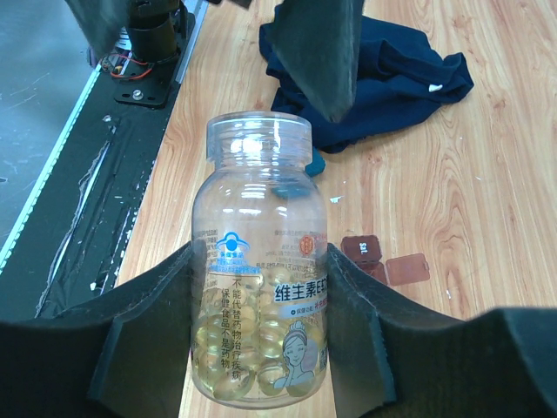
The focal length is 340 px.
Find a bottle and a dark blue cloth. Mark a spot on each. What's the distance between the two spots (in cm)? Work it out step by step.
Bottle: pixel (259, 215), depth: about 10.3 cm
Dark blue cloth: pixel (399, 65), depth: about 42.0 cm
Offset across the image: about 23.9 cm
Depth offset = 42.0 - 10.3 = 31.7 cm
Total distance = sqrt(offset across the image^2 + depth offset^2) = sqrt(23.9^2 + 31.7^2) = 39.7 cm
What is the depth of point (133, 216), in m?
0.384
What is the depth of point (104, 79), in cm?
47.2
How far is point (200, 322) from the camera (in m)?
0.109
